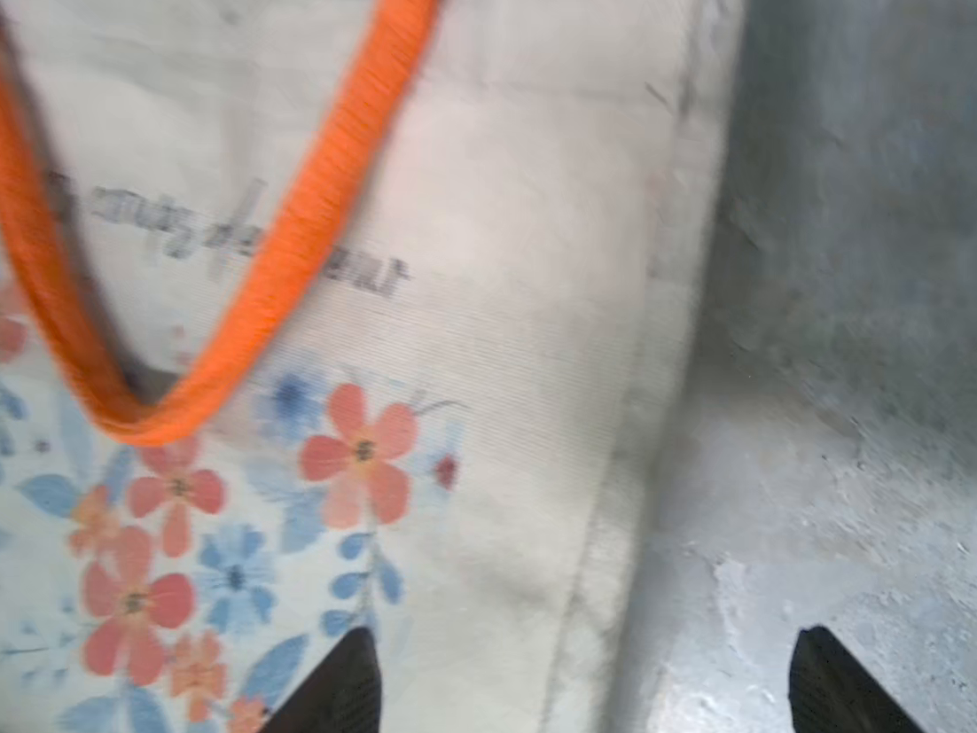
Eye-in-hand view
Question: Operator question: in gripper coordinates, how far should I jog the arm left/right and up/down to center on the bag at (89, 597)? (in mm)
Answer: Move the gripper 163 mm left and 77 mm down.

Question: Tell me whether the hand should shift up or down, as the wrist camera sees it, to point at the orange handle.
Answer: Up, toward the orange handle.

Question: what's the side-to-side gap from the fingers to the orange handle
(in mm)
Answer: About 72 mm left.

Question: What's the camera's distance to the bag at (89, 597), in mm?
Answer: It's 199 mm away.

